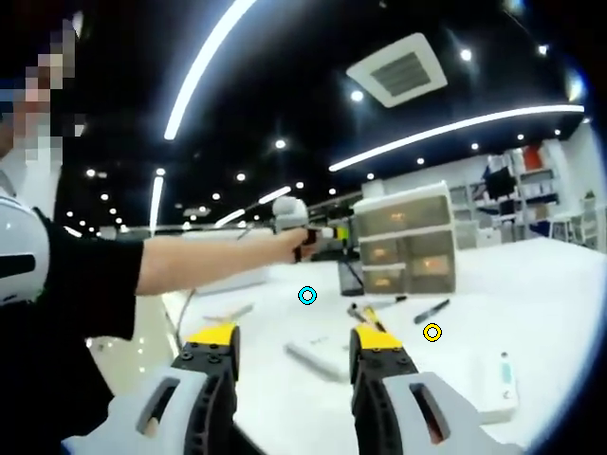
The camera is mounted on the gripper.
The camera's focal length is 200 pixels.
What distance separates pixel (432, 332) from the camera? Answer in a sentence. The photo places pixel (432, 332) at a depth of 0.21m.
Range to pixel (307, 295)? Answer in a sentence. The depth of pixel (307, 295) is 0.57m.
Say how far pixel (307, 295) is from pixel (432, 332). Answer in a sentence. In the real scene, pixel (307, 295) and pixel (432, 332) are separated by 0.40m, point to point.
